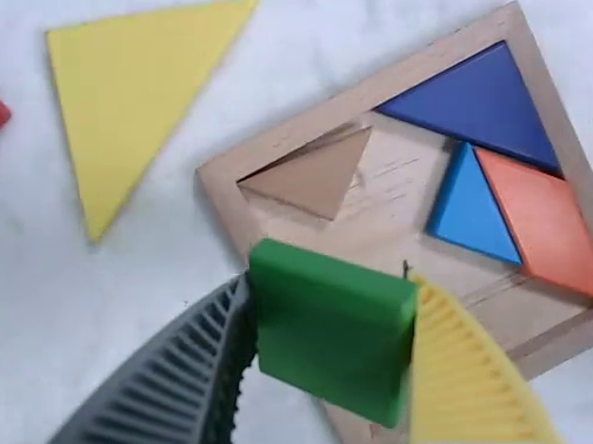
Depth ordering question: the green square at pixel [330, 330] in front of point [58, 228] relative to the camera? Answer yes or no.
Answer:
Yes.
